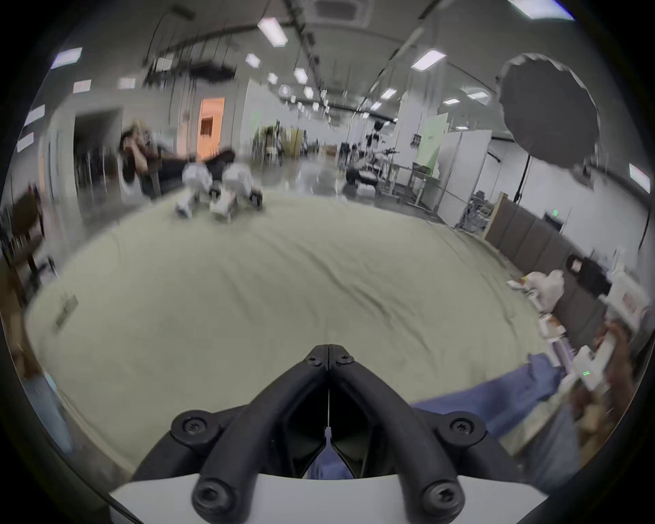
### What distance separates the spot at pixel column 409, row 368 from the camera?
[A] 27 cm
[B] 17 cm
[A] 27 cm

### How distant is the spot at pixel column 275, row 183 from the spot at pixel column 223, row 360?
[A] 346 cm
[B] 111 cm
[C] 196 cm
[A] 346 cm

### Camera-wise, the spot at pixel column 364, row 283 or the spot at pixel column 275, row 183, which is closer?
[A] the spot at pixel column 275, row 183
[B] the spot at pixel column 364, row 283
[B] the spot at pixel column 364, row 283

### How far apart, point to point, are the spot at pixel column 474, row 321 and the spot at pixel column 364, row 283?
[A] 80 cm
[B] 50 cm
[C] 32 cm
[C] 32 cm

